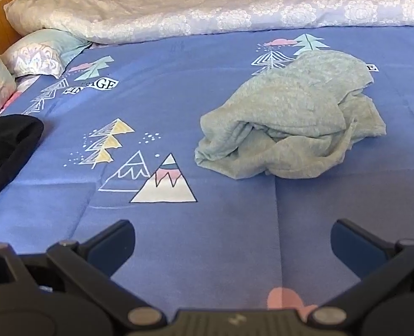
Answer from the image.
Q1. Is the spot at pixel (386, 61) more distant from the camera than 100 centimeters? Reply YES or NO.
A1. NO

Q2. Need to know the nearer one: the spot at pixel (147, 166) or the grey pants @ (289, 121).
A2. the grey pants @ (289, 121)

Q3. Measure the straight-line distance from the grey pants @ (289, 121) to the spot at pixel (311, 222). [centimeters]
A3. 11.8 centimeters

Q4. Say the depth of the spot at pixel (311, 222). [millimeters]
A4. 310 millimeters

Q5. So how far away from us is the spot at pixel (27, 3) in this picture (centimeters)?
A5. 97.1 centimeters

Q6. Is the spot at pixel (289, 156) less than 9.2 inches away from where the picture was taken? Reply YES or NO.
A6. NO

